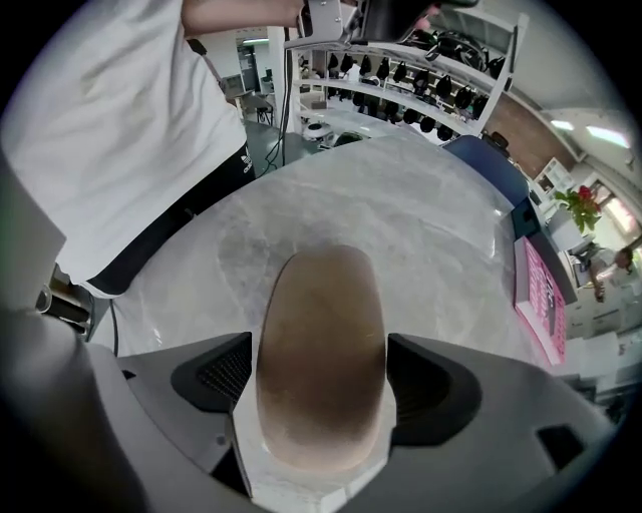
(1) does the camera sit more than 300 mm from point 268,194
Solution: No
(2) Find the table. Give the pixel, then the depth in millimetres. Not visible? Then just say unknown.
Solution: 431,229, 167 mm
